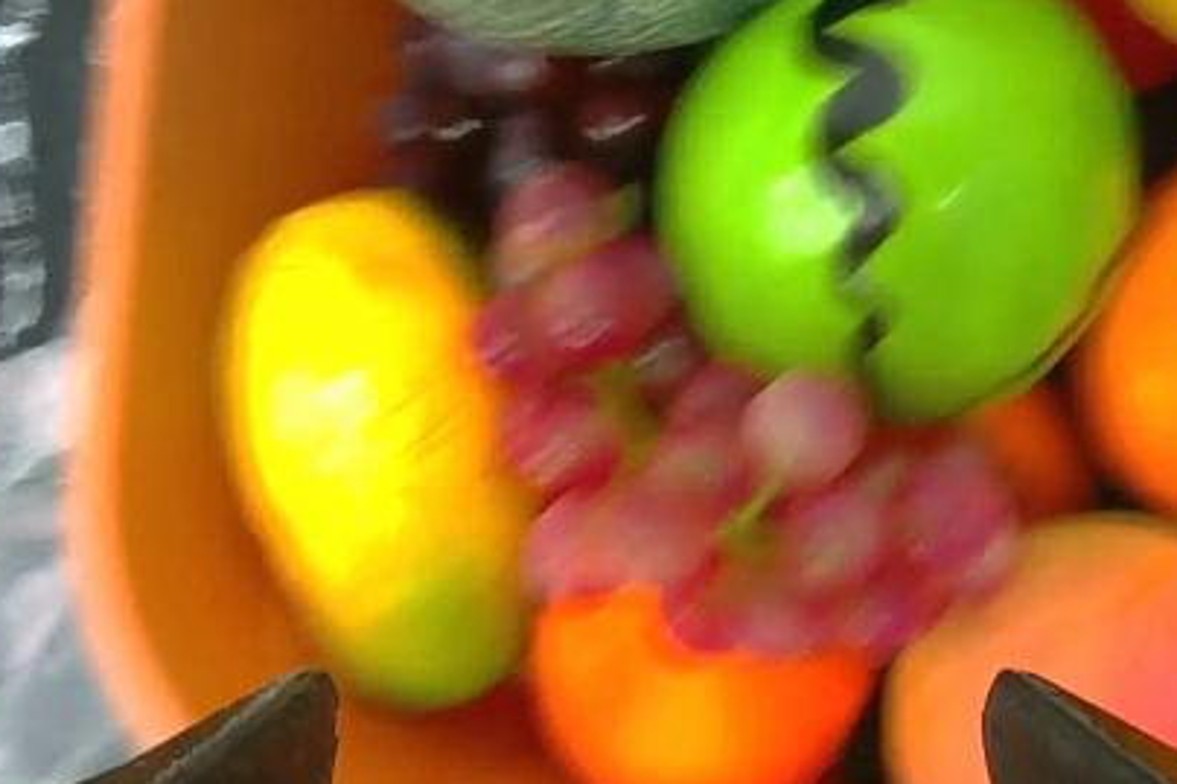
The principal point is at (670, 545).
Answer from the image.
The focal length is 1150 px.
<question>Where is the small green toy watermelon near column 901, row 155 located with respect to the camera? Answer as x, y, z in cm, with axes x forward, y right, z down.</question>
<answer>(17.6, 3.6, -6.0)</answer>
